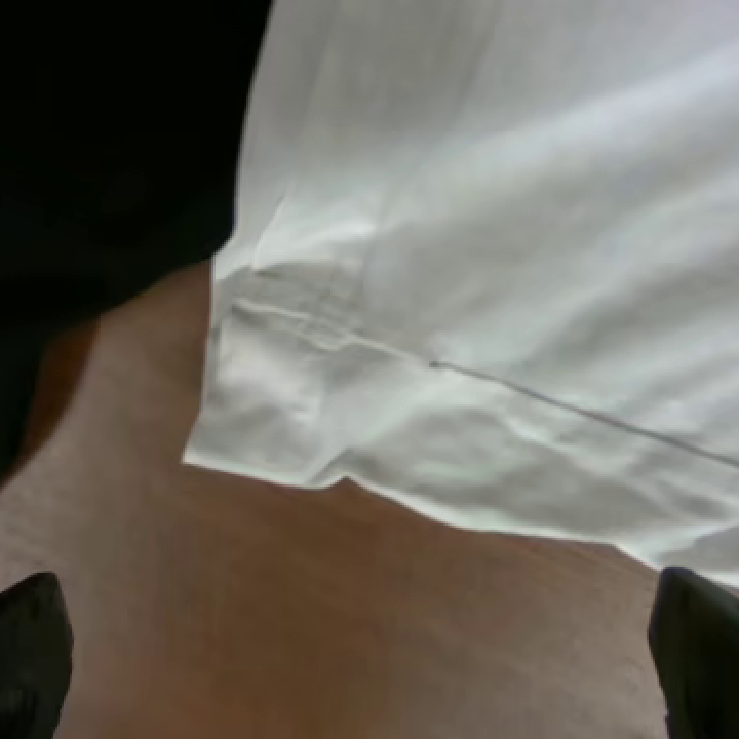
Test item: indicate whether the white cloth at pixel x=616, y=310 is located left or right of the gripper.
Right
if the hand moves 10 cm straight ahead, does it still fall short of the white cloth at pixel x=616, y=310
No
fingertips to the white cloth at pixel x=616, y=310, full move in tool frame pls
5.5 cm to the right, 2.0 cm up and 6.5 cm forward
